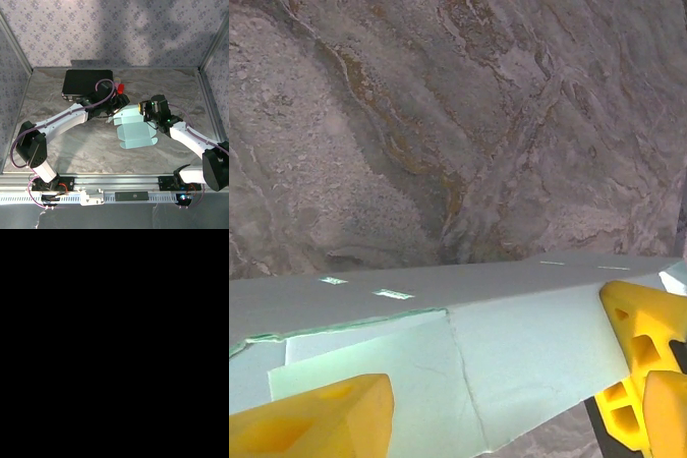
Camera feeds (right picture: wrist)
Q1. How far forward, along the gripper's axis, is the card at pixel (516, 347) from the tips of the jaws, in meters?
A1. 0.027

